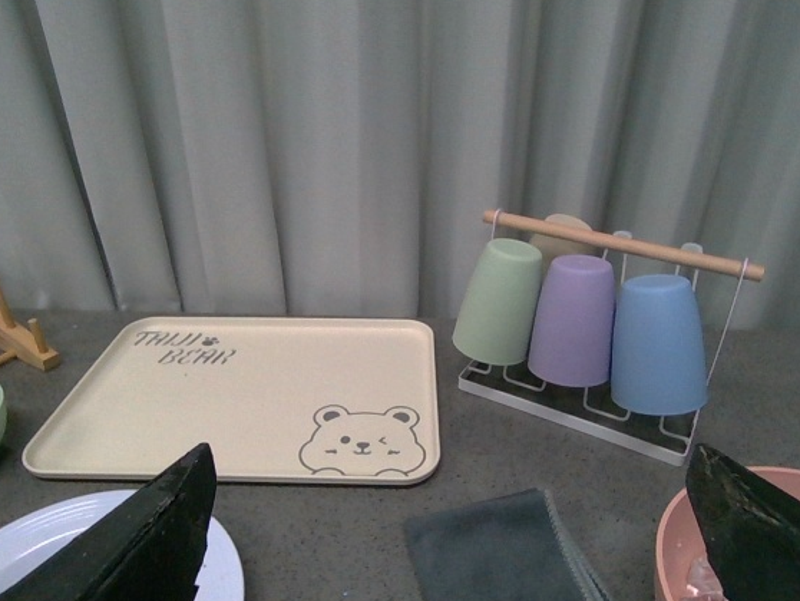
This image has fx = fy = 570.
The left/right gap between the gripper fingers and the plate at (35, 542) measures 27.1 cm to the left.
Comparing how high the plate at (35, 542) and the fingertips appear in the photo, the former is lower.
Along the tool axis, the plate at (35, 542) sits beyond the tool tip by 20.3 cm.
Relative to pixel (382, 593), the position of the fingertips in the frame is higher.
